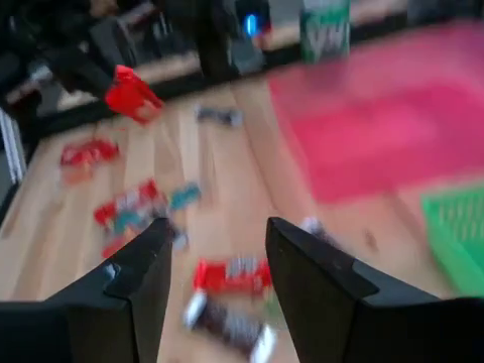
Query: The green basket at <472, 215> closer than 50 cm to the fingertips?
Result: yes
